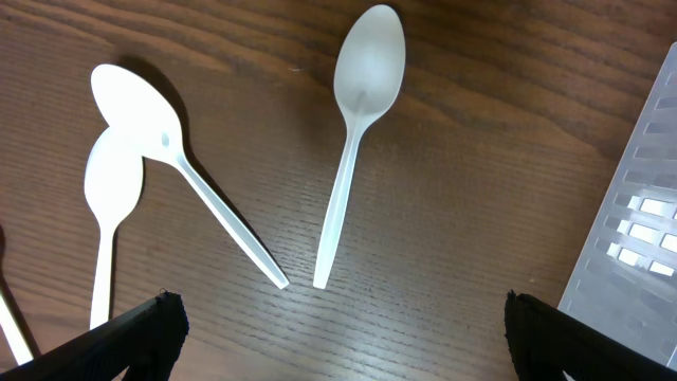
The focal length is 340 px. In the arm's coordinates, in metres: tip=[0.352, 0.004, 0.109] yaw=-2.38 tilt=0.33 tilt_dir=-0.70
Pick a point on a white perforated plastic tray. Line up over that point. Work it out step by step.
White perforated plastic tray: pixel (619, 296)
Spot straight below the gripper: (347, 221)
Error right in the picture ~ 0.141 m
Error up in the picture ~ -0.029 m
Picture right, in the arm's axes = (cos(yaw), sin(yaw)) = (cos(-2.38), sin(-2.38)) = (-0.724, -0.690)
Picture up, in the arm's axes = (-sin(yaw), cos(yaw)) = (0.690, -0.724)
Move = error right * picture right + error up * picture up = 0.141 * (-0.724, -0.690) + (-0.029) * (0.690, -0.724) = (-0.122, -0.076) m
New position = tip + move = (0.352, 0.004) + (-0.122, -0.076) = (0.230, -0.072) m
Distance to move = sqrt((-0.122)**2 + (-0.076)**2) = 0.144 m
Lined up before the move (within 0.02 m)? 0.144 >= 0.02, so no
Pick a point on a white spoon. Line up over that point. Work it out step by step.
White spoon: pixel (113, 173)
Spot straight below the gripper: (347, 221)
Error right in the picture ~ -0.148 m
Error up in the picture ~ 0.029 m
Picture right, in the arm's axes = (cos(yaw), sin(yaw)) = (cos(-2.38), sin(-2.38)) = (-0.724, -0.690)
Picture up, in the arm's axes = (-sin(yaw), cos(yaw)) = (0.690, -0.724)
Move = error right * picture right + error up * picture up = -0.148 * (-0.724, -0.690) + 0.029 * (0.690, -0.724) = (0.127, 0.081) m
New position = tip + move = (0.352, 0.004) + (0.127, 0.081) = (0.479, 0.085) m
Distance to move = sqrt(0.127**2 + 0.081**2) = 0.151 m
Lined up before the move (within 0.02 m)? 0.151 >= 0.02, so no
